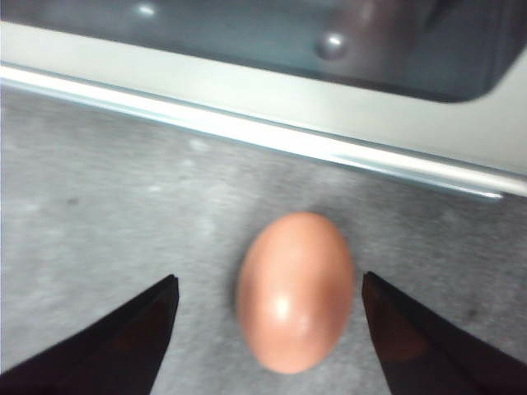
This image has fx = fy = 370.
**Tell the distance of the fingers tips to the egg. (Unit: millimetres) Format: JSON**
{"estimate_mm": 11}

